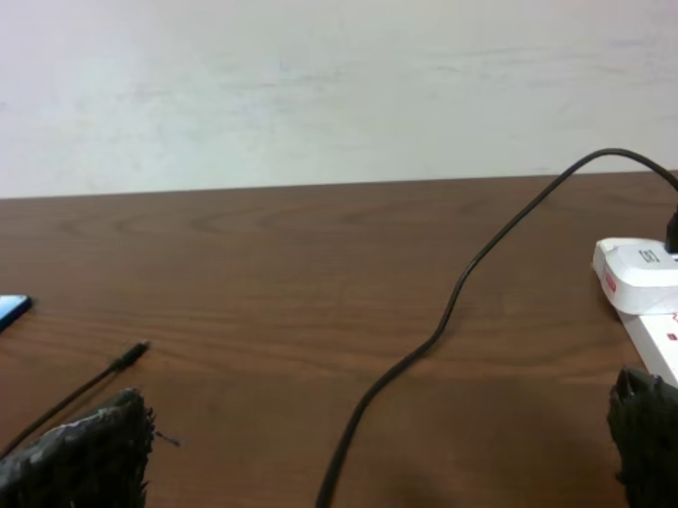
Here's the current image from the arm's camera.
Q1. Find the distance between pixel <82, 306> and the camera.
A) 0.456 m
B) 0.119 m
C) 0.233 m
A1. A) 0.456 m

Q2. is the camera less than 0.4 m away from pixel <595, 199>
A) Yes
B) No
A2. B) No

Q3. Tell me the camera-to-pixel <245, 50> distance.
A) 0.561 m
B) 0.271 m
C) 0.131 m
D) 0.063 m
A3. A) 0.561 m

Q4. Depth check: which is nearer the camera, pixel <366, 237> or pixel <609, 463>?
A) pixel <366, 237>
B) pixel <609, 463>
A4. B) pixel <609, 463>

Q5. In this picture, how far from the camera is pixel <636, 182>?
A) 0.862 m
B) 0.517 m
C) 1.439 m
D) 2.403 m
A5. B) 0.517 m

